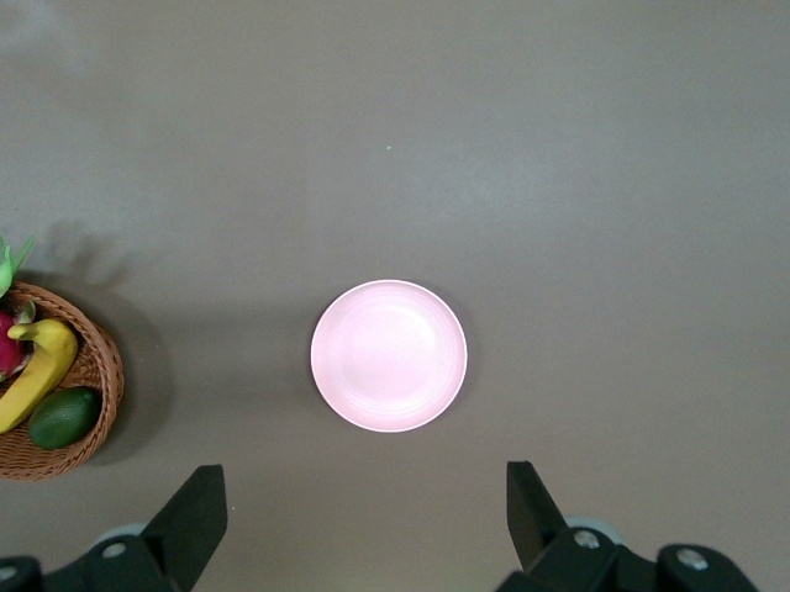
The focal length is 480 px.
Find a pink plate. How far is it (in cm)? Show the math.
Position in the image: (388, 354)
Opposite edges: (311, 355), (465, 355)
Size in pixels = 465 - 311 = 154 px
Real size ≈ 19.5 cm
Depth = focal length · real size / size in pixels = 480 · 19.5 / 154 = 60.8 cm
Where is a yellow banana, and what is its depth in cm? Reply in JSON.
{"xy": [53, 338], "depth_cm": 55.4}
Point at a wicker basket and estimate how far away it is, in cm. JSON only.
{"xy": [96, 369], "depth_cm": 60.7}
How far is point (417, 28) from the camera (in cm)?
57.9
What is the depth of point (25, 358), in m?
0.579
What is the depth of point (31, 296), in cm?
55.3
